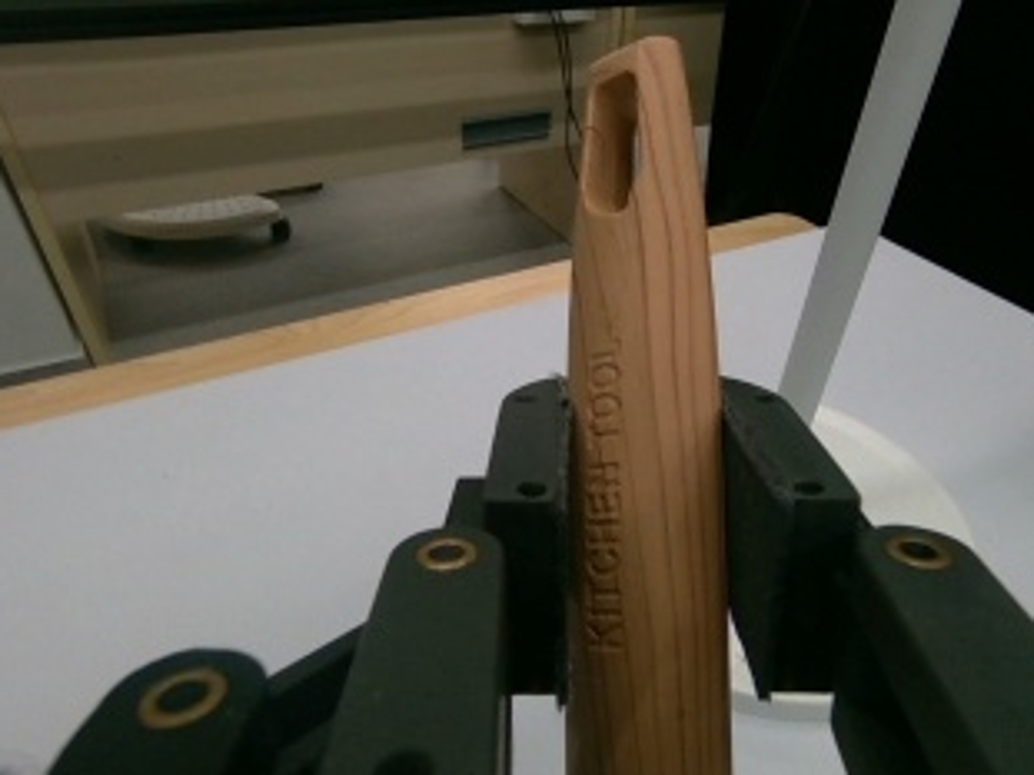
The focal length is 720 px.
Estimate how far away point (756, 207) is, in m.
1.513
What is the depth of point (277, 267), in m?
1.738
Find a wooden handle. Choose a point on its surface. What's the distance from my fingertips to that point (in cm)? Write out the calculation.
Where the fingertips would meet: at (627, 440), depth ≈ 11.2 cm
Wooden handle: at (646, 603), depth ≈ 8.8 cm
Forward = object depth − fingertip depth = 8.8 − 11.2 = -2.4 cm
Right of the fingertips ≈ 0.0 cm
Down from the fingertips ≈ 1.9 cm
Distance = √(forward² + right² + down²) = √((-2.4)² + 0.0² + 1.9²) = 3.1 cm
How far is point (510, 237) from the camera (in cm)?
191.6
